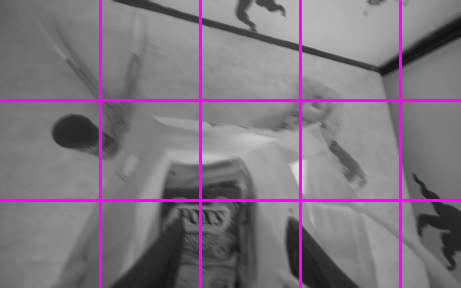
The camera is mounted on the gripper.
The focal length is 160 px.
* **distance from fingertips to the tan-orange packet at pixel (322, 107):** 379 mm.
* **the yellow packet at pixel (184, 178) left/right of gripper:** Left.
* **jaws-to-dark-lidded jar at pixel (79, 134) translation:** 190 mm to the left, 0 mm up and 122 mm forward.
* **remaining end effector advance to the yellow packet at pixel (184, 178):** 164 mm.
